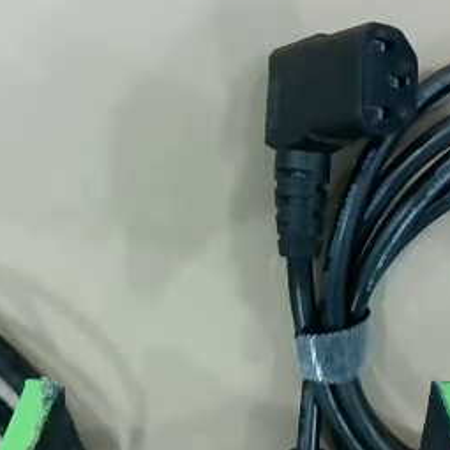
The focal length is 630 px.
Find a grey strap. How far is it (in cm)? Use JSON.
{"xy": [332, 357], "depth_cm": 15.6}
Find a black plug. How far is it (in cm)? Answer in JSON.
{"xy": [345, 85], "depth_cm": 12.6}
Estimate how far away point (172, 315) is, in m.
0.177
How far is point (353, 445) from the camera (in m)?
0.169
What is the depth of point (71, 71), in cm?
15.9
